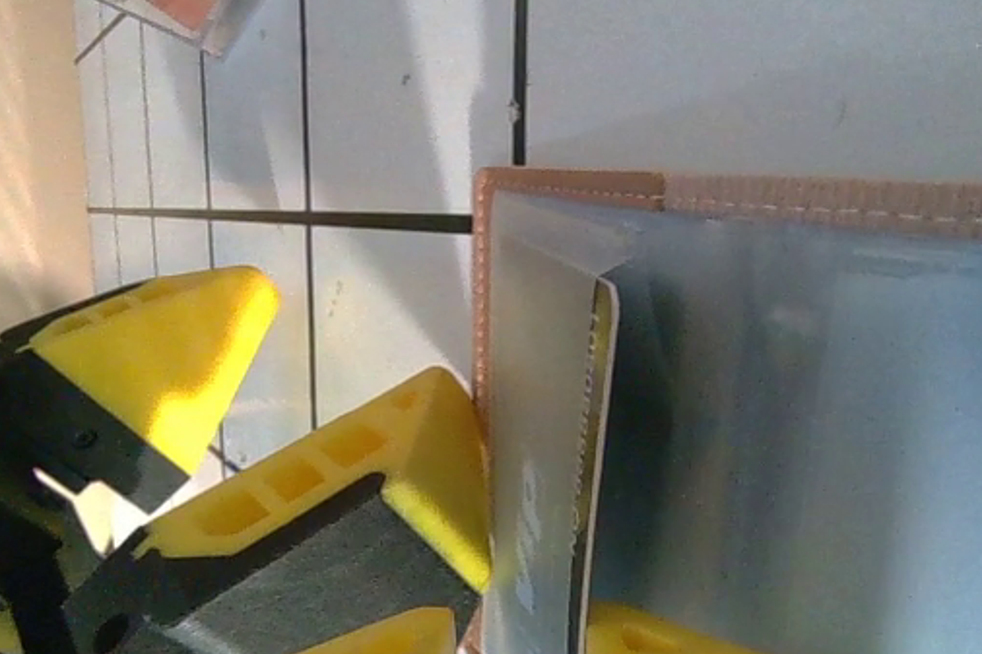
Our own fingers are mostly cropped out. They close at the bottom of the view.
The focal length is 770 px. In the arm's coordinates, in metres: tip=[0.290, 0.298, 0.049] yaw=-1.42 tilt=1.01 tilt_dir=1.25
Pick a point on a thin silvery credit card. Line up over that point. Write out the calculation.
Thin silvery credit card: at (554, 470)
Going straight down, the gripper lands at: (660, 596)
Gap right in the picture ≈ -0.006 m
Gap up in the picture ≈ 0.018 m
Picture right, in the arm's axes = (cos(yaw), sin(yaw)) = (cos(-1.42), sin(-1.42)) = (0.150, -0.989)
Picture up, in the arm's axes = (-sin(yaw), cos(yaw)) = (0.989, 0.150)
Move = gap right × picture right + gap up × picture up = -0.006 × (0.150, -0.989) + 0.018 × (0.989, 0.150) = (0.017, 0.009) m
New position = tip + move = (0.290, 0.298) + (0.017, 0.009) = (0.307, 0.307) m
Length of the move = √(0.017² + 0.009²) = 0.019 m
Already lined up (within 0.02 m)? 0.019 < 0.02, so yes
